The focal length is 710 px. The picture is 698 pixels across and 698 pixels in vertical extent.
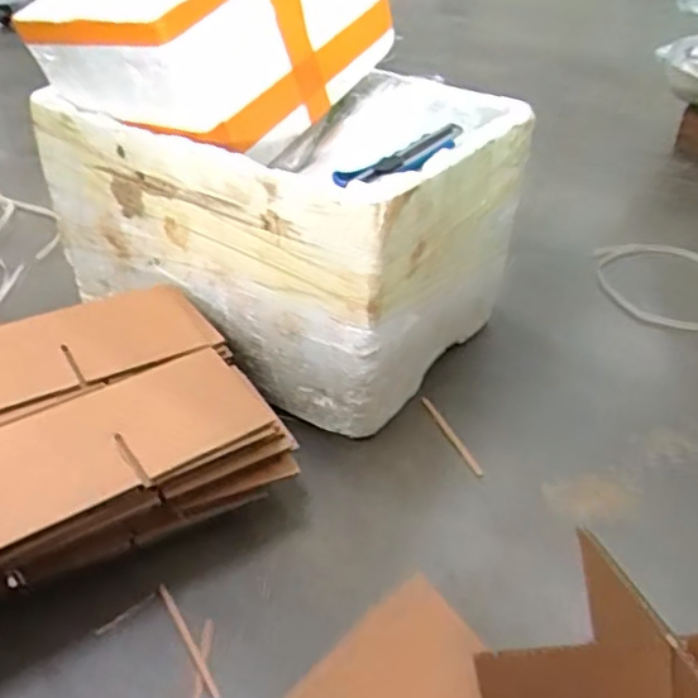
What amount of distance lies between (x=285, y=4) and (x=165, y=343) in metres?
0.374

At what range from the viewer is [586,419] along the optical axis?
34.12 inches

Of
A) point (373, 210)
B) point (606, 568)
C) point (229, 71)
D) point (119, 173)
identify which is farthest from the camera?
point (119, 173)

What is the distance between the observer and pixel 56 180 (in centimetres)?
86.2

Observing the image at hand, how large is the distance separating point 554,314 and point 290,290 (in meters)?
0.484

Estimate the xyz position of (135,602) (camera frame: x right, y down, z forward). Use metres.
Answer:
(-0.189, 0.225, 0.630)

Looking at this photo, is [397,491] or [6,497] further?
[397,491]

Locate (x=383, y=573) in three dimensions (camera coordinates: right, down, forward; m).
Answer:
(0.033, 0.213, 0.672)

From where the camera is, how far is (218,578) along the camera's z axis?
0.659 m

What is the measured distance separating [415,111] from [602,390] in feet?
1.393

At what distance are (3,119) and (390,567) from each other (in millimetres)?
1692

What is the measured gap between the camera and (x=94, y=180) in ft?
2.686

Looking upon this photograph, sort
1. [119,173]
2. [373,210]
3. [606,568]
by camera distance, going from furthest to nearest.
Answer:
[119,173], [373,210], [606,568]

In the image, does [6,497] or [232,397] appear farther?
[232,397]

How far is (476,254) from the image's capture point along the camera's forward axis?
0.856 metres

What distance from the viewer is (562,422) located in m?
0.860

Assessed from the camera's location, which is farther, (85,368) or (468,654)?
(85,368)

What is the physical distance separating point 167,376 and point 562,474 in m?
0.430

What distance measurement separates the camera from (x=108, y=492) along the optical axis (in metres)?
0.582

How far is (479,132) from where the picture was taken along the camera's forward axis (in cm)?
75.9

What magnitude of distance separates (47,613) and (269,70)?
0.568 meters

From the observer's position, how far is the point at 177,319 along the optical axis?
2.481 feet

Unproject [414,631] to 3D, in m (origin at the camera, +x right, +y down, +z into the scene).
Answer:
(0.050, 0.218, 0.547)
